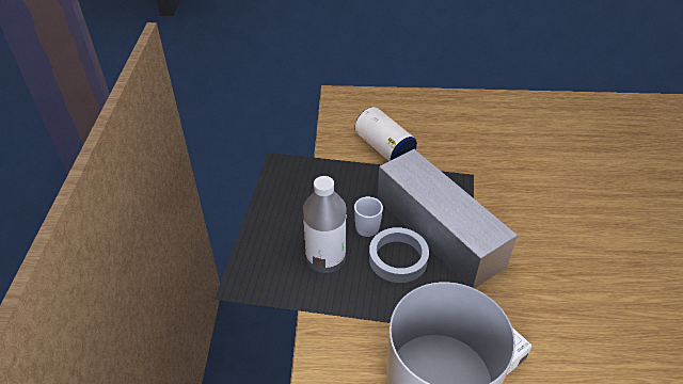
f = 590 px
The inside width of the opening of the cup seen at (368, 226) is 4 centimetres.
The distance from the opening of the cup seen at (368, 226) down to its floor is 4 centimetres.
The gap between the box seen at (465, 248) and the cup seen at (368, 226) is 3 centimetres.
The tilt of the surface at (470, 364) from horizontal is 0 deg.
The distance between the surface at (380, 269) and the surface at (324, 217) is 14 centimetres.
